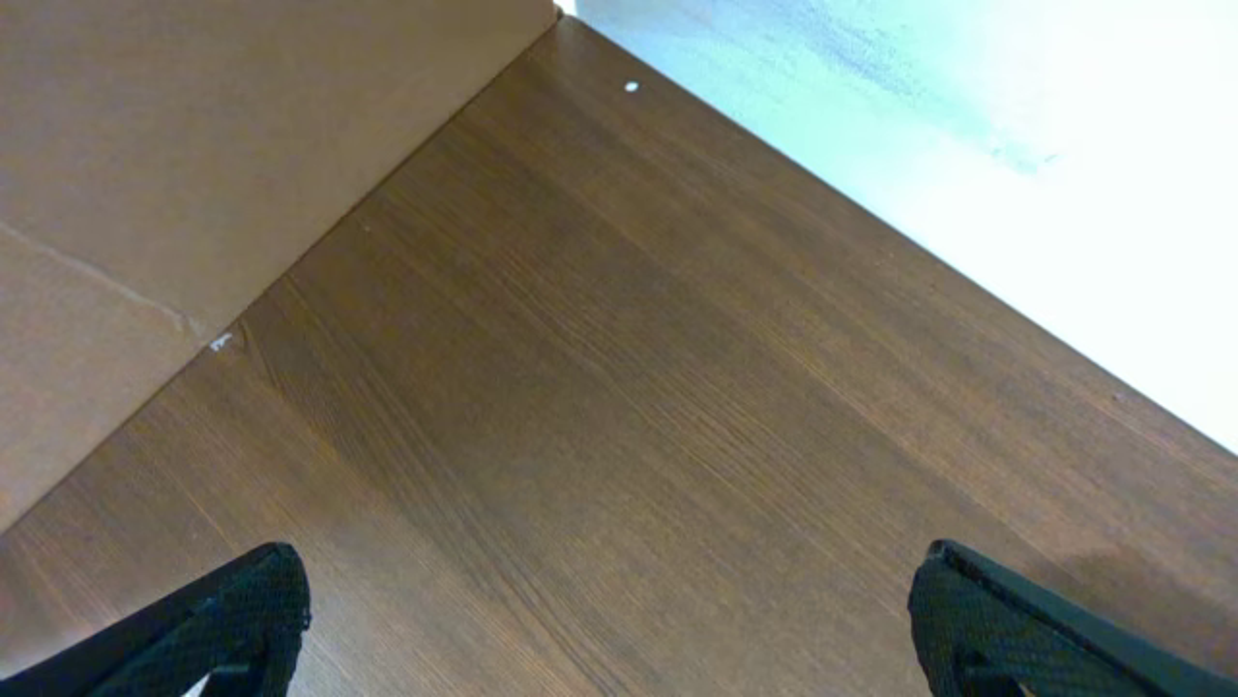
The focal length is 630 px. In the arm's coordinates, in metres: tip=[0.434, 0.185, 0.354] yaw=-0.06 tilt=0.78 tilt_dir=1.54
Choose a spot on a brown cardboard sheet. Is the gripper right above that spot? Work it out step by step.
Brown cardboard sheet: pixel (207, 119)
Spot straight below the gripper: (631, 565)
Error right in the picture ≈ -0.267 m
Error up in the picture ≈ 0.261 m
Picture right, in the arm's axes = (cos(yaw), sin(yaw)) = (cos(-0.06), sin(-0.06)) = (0.998, -0.060)
Picture up, in the arm's axes = (-sin(yaw), cos(yaw)) = (0.060, 0.998)
Move = error right * picture right + error up * picture up = -0.267 * (0.998, -0.060) + 0.261 * (0.060, 0.998) = (-0.251, 0.276) m
Target = tip + move = (0.434, 0.185) + (-0.251, 0.276) = (0.183, 0.461) m
Length of the move = sqrt((-0.251)^2 + 0.276^2) = 0.373 m
Lined up (within 0.02 m)? 0.373 >= 0.02, so no
